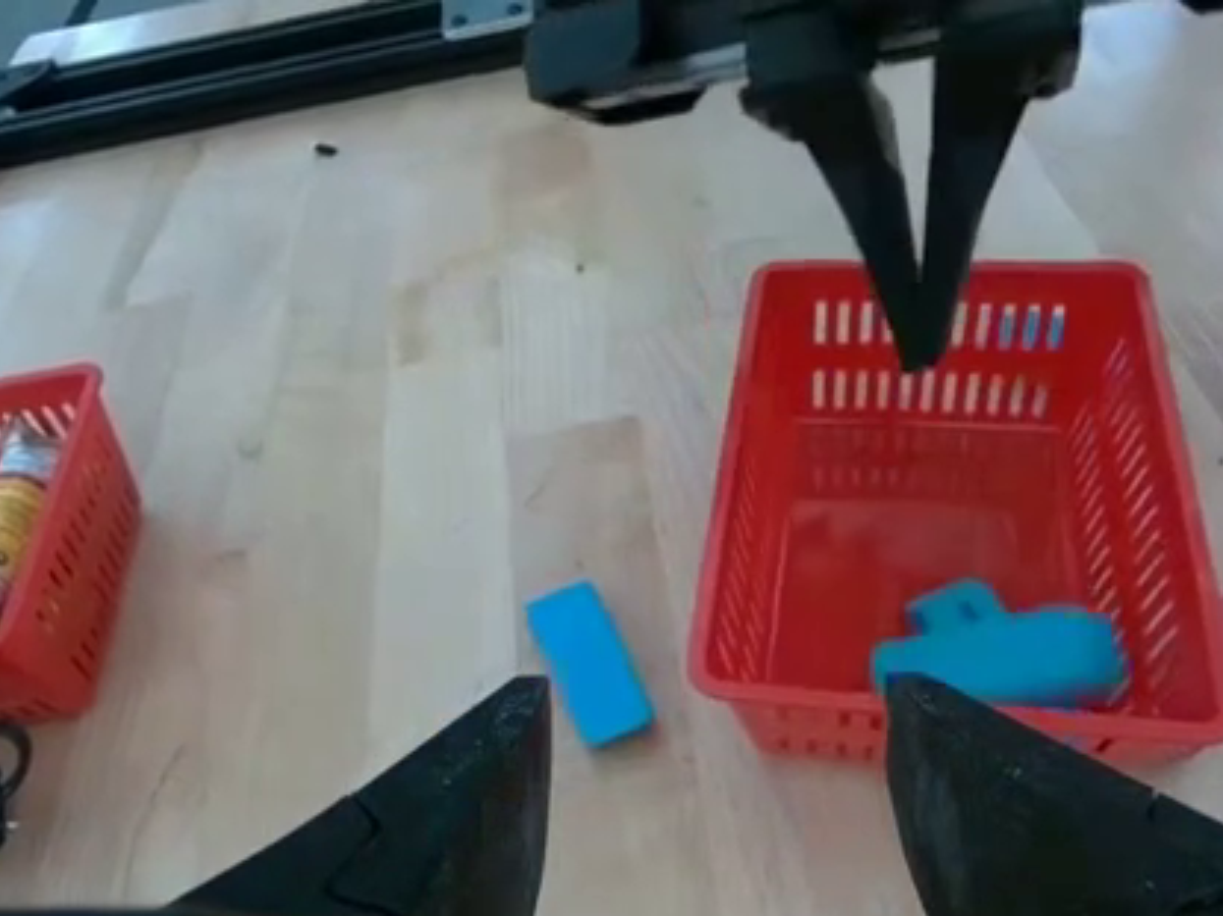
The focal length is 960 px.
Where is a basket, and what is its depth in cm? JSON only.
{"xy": [985, 469], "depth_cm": 30.7}
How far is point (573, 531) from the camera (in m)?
0.318
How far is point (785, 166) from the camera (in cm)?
43.3
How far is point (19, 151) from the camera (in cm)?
53.4
